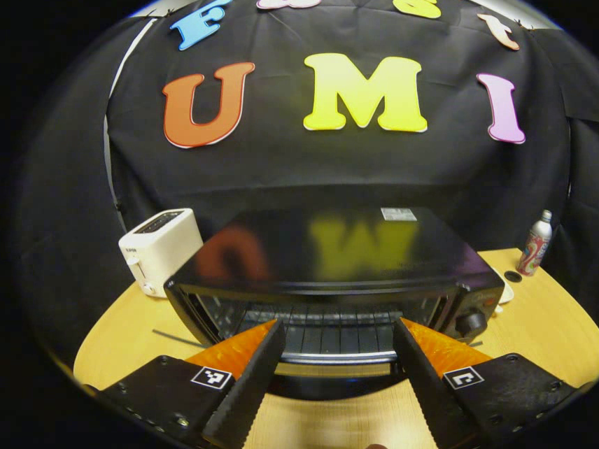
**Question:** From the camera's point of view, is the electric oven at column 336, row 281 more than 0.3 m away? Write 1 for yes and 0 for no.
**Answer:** 0

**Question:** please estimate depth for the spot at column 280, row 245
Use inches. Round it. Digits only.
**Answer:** 10

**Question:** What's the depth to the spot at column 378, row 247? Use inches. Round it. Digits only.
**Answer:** 9

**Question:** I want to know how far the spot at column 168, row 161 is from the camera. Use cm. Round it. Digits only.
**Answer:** 60

